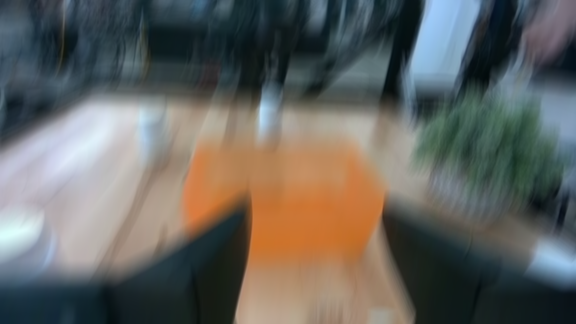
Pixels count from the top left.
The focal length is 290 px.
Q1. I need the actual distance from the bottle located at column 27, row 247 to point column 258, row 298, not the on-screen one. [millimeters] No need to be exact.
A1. 168 millimeters

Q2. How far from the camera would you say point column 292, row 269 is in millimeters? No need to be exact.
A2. 275 millimeters

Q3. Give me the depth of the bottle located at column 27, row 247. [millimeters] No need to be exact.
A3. 194 millimeters

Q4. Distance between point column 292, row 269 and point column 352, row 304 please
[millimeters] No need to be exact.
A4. 61 millimeters

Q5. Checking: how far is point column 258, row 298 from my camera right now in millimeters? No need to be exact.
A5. 245 millimeters

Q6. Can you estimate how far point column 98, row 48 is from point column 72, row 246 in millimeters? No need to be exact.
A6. 3871 millimeters

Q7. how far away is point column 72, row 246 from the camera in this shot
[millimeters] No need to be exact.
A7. 283 millimeters

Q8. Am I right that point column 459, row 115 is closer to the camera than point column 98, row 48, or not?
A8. yes

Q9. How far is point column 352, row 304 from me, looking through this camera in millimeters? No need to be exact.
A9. 248 millimeters

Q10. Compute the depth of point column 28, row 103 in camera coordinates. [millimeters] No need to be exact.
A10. 517 millimeters

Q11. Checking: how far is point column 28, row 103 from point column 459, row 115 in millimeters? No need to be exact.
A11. 692 millimeters

